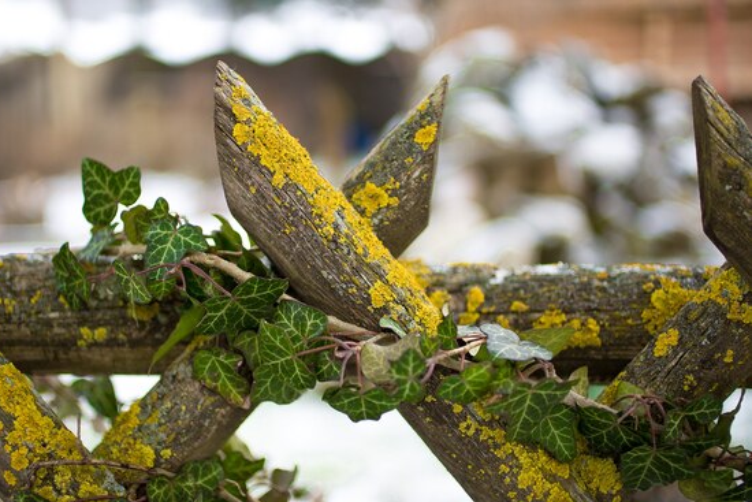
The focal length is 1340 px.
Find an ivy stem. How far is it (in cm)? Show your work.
Position in the image: (285, 297)
Edges: (189, 255), (367, 333)
Span in the image = √((367 - 189)² + (333 - 255)²) = 194 px
Physical span ≈ 11.6 cm
Distance from the camera = focal length × physical span / span in the image = 1340 × 11.6 / 194 = 80.1 cm
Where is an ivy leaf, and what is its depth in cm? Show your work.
Position in the image: (241, 307)
Edges: (197, 328), (287, 282)
Span in the image = √((287 - 197)² + (328 - 282)²) = 101 px
Physical span ≈ 6.0 cm
Distance from the camera = focal length × physical span / span in the image = 1340 × 6.0 / 101 = 79.6 cm
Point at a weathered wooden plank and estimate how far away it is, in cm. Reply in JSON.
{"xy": [466, 290], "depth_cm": 88.5}
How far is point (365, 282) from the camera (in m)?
0.79
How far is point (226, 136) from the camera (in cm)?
77.8
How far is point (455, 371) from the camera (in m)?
0.78
